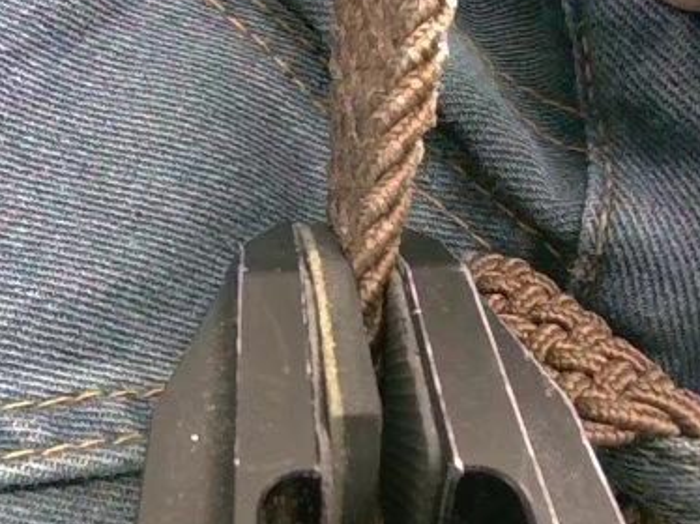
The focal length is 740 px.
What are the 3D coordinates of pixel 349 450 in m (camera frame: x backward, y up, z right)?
(-0.062, -0.016, 0.000)

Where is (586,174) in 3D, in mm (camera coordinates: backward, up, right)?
(-106, 12, 33)

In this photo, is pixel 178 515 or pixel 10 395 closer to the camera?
pixel 178 515

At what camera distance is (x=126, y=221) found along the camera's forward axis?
95 mm

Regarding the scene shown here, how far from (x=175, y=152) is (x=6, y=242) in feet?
0.084

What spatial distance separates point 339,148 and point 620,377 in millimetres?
38

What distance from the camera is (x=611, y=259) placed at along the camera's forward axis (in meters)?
0.101

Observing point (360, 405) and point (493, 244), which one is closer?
point (360, 405)

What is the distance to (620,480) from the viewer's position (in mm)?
83

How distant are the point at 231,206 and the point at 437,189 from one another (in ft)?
0.098

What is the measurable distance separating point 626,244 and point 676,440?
30mm

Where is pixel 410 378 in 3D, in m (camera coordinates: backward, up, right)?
(-0.066, -0.010, 0.005)

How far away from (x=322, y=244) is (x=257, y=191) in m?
0.030

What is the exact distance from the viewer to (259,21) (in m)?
0.111

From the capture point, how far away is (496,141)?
105mm

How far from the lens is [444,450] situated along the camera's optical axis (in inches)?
2.38

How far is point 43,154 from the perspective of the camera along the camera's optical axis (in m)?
0.094

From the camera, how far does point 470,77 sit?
4.23 inches

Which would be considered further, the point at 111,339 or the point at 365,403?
the point at 111,339

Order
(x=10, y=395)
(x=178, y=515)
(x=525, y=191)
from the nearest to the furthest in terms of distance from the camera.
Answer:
(x=178, y=515) → (x=10, y=395) → (x=525, y=191)

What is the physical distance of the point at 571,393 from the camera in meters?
0.079

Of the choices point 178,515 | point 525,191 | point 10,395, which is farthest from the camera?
point 525,191

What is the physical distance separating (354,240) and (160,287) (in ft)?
0.107
